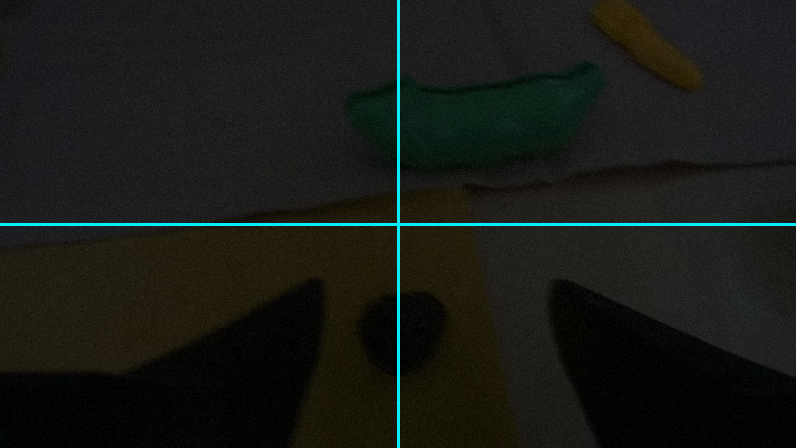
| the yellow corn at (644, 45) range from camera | 18.9 centimeters |
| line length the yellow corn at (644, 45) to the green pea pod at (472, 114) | 11.3 centimeters |
